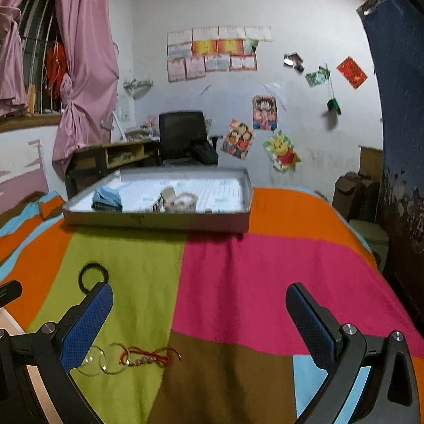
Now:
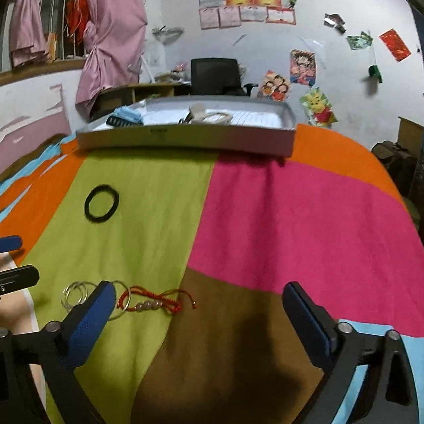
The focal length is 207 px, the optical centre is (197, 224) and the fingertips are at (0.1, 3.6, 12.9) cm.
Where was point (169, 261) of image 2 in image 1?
[156, 326]
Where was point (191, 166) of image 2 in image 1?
[166, 246]
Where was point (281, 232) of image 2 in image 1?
[241, 299]
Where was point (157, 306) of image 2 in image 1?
[151, 361]
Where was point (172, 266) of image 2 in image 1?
[160, 330]
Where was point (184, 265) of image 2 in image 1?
[169, 329]
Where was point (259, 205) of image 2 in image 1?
[223, 277]
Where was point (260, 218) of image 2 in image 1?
[224, 289]
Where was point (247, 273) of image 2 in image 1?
[218, 332]
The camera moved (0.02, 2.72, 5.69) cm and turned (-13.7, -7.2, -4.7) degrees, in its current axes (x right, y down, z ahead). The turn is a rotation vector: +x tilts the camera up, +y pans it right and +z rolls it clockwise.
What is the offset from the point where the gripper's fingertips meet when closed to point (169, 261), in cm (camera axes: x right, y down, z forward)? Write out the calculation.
Same point in image 1: (156, 326)
Lens distortion: too large to triangulate
Estimated depth: about 18.7 cm
Right of the camera = (x - centre x) * depth / focal length = (169 - 197) * 18.7 / 207 = -2.5 cm
Down from the camera = (y - centre y) * depth / focal length = (261 - 224) * 18.7 / 207 = 3.3 cm
Offset = (right, down, depth) - fingertips = (-2.5, 3.3, 18.7) - (0.1, 3.6, 12.9) = (-2.6, -0.3, 5.8) cm
Between the fingers? no
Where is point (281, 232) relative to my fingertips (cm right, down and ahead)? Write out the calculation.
Same point in image 1: (241, 299)
Lens distortion: too large to triangulate
Estimated depth: about 16.4 cm
Right of the camera: about 7.1 cm
Down from the camera: about 0.7 cm
Offset = (right, down, depth) - fingertips = (7.1, 0.7, 16.4) - (0.1, 3.6, 12.9) = (7.0, -2.9, 3.5) cm
Between the fingers? no
